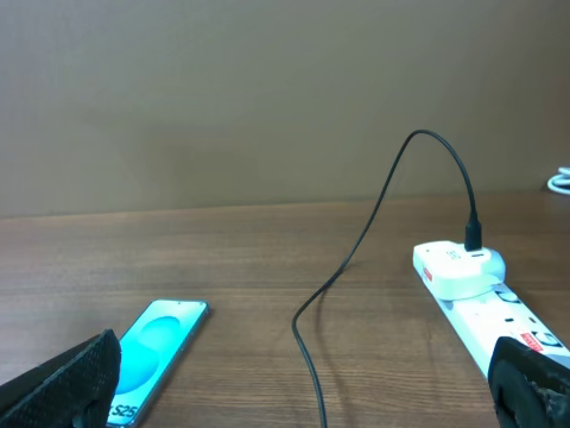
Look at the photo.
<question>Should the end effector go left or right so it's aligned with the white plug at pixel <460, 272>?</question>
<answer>right</answer>
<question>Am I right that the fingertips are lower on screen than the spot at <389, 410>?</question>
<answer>no</answer>
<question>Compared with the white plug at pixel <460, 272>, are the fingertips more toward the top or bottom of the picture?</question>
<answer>bottom</answer>
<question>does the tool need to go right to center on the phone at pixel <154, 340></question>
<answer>no</answer>
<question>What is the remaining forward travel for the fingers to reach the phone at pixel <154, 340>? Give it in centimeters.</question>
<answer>21.0 cm</answer>
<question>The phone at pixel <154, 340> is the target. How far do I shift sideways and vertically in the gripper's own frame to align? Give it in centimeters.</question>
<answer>14.5 cm left, 19.2 cm down</answer>
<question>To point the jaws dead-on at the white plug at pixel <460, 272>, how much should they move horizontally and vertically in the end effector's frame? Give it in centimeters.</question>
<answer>13.6 cm right, 11.8 cm down</answer>
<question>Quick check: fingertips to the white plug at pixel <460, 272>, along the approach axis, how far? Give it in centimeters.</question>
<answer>21.7 cm</answer>
